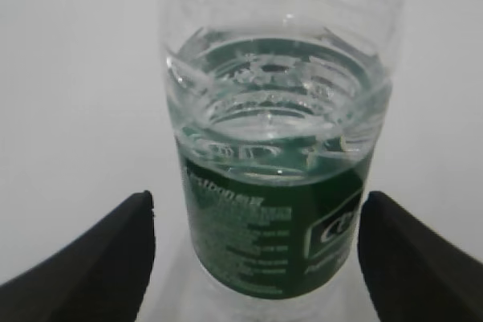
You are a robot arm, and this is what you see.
In the gripper's frame, what is the left/right and up/down move toward the bottle @ column 278, row 35 in millimetres? Right: 23 millimeters; up: 9 millimeters.
After going 400 millimeters forward, am I still short of the bottle @ column 278, row 35? Answer yes or no. No.
